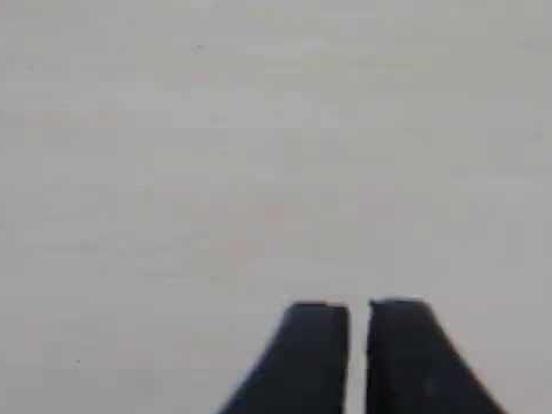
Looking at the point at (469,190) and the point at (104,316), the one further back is the point at (469,190).
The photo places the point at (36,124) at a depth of 46.3 centimetres.
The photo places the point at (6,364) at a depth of 34.9 centimetres.
